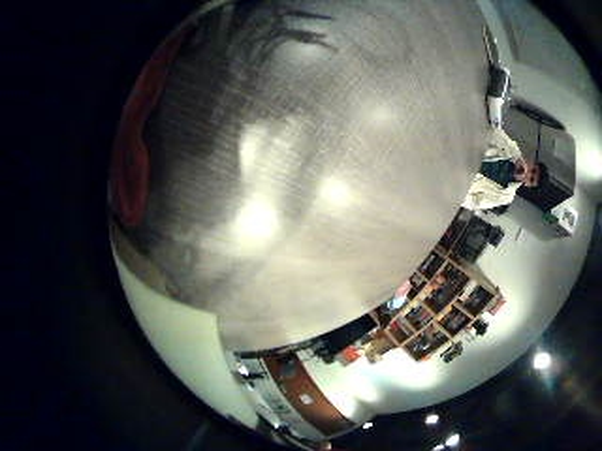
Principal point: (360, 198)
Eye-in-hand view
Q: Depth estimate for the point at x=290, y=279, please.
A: 11.3 centimetres
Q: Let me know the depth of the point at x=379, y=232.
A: 16.2 centimetres
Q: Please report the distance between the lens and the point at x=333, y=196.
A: 10.1 centimetres
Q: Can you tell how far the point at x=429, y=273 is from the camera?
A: 180.4 centimetres
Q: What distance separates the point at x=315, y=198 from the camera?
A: 9.3 centimetres
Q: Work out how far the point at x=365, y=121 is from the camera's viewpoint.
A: 8.8 centimetres
